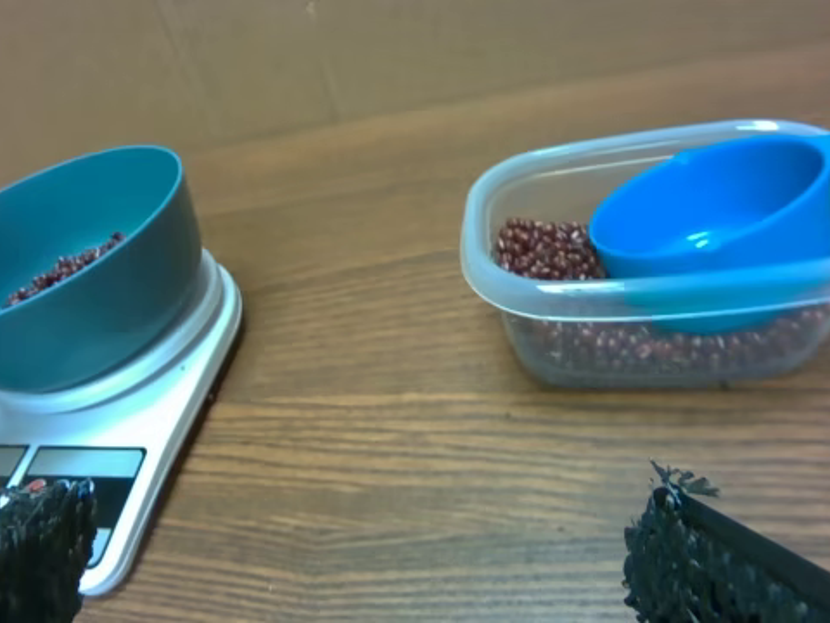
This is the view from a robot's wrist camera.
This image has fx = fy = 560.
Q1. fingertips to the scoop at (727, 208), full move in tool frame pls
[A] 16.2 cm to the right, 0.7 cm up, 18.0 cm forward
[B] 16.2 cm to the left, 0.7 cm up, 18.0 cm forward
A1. [A]

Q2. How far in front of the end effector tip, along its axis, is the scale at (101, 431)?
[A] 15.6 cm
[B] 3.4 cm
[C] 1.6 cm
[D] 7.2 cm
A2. [A]

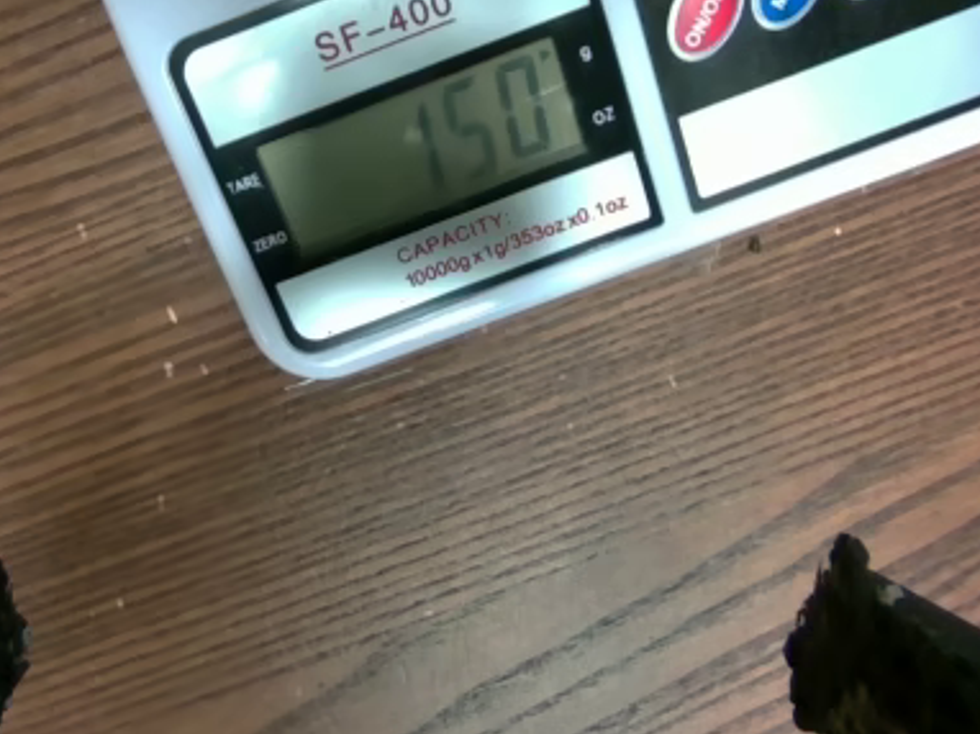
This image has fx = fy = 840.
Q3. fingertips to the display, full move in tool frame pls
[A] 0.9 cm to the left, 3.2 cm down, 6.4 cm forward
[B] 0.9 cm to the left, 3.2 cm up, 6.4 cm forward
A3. [B]

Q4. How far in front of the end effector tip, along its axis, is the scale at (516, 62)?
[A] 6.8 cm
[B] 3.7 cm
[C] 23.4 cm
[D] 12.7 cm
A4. [A]

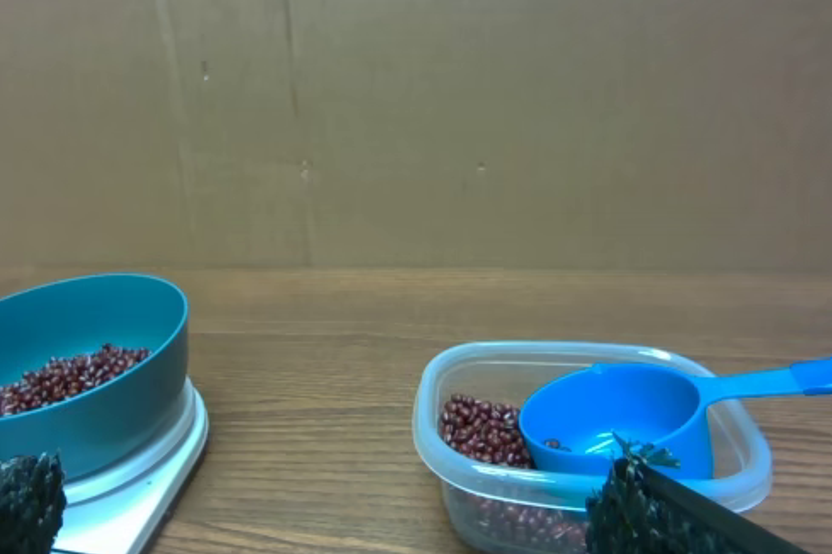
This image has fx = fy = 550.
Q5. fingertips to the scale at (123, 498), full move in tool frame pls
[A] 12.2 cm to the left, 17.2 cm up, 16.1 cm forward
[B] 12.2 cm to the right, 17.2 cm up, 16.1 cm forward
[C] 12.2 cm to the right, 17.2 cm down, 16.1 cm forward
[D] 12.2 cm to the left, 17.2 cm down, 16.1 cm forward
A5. [D]

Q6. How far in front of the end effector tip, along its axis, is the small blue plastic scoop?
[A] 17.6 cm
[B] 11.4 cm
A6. [A]

